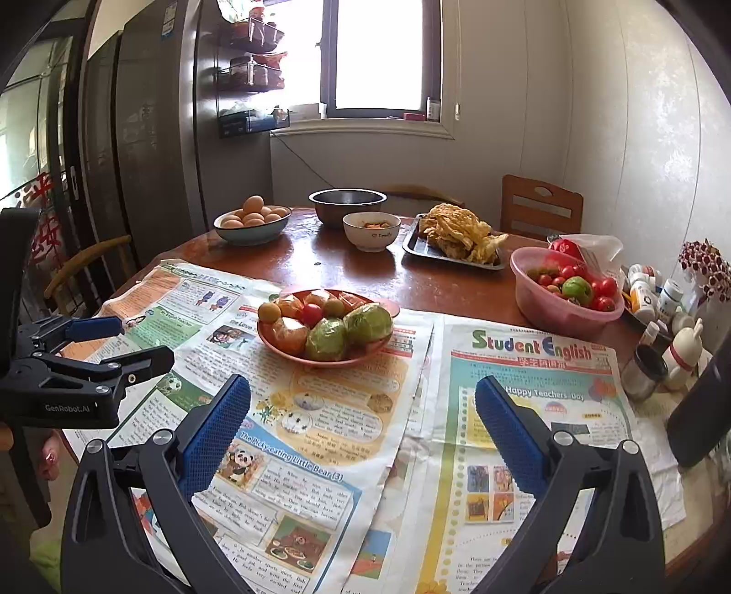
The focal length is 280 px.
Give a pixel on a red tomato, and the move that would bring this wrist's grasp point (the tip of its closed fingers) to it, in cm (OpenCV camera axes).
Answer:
(312, 313), offset (-5.7, -2.3, 18.5)

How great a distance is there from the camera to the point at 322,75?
1.09 metres

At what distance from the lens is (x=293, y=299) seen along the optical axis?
0.33 meters

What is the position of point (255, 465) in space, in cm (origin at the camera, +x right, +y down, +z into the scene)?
(-9.0, 13.8, 19.4)

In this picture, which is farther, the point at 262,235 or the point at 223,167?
the point at 223,167

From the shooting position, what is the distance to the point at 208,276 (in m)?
0.45

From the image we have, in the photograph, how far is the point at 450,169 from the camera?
1204 mm

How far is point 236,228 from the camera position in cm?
52.3

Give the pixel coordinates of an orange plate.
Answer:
[273, 341]

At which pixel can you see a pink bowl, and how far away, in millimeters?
[555, 311], 307 millimeters

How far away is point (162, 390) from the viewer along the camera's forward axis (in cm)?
24.2

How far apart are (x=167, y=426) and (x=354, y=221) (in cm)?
50.3

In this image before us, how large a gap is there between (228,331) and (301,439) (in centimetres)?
18.5

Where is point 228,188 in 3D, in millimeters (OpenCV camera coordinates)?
(-555, -467, 998)

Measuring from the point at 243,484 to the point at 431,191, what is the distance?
4.378ft

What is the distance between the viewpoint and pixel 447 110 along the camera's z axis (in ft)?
3.43

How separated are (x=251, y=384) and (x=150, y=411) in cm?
12.4

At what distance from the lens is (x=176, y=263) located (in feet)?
1.56

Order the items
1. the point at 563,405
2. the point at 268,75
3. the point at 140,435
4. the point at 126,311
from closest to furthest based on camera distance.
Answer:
the point at 140,435
the point at 563,405
the point at 126,311
the point at 268,75

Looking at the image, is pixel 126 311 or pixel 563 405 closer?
pixel 563 405
